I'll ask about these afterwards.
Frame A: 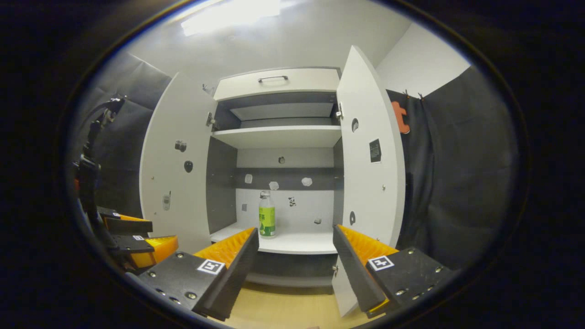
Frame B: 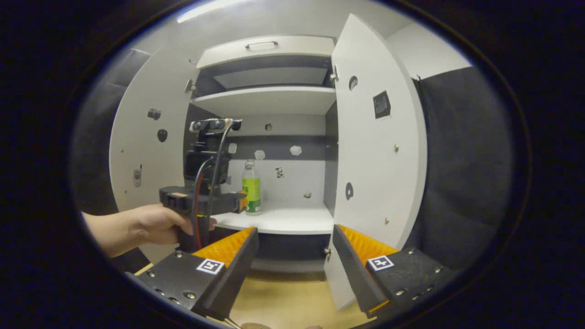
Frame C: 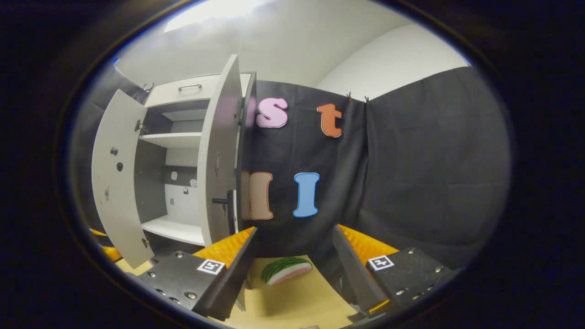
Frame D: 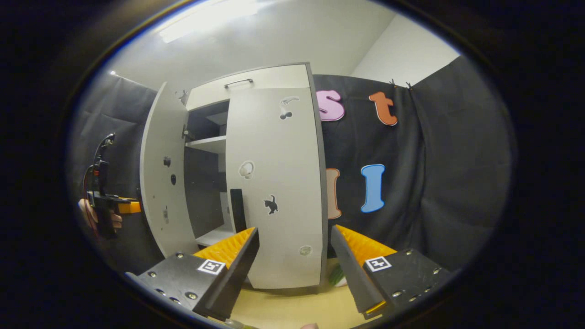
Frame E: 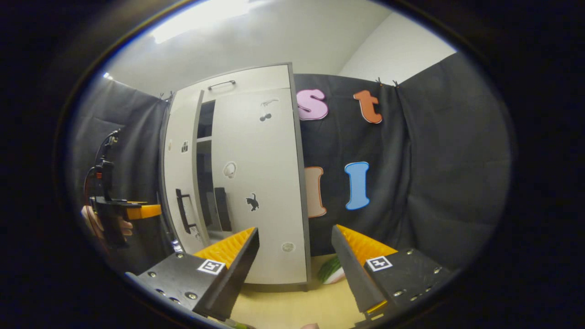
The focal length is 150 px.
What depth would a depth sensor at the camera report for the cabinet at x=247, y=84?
420 millimetres
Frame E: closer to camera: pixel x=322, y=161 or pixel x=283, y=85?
pixel x=283, y=85
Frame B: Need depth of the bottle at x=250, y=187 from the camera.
487 millimetres
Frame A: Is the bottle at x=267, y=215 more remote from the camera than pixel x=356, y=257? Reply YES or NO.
YES
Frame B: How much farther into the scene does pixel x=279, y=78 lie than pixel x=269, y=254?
81 millimetres
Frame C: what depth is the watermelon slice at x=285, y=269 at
608 millimetres
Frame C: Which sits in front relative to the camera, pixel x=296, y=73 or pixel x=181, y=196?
pixel x=181, y=196
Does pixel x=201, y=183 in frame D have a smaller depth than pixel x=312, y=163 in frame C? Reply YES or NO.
YES
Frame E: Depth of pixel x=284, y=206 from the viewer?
413 millimetres
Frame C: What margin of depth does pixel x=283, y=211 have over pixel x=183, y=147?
202 millimetres
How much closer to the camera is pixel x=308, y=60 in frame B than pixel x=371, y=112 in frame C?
541 millimetres
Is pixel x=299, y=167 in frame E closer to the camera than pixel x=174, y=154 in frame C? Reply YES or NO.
YES
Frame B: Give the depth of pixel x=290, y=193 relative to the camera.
685 millimetres
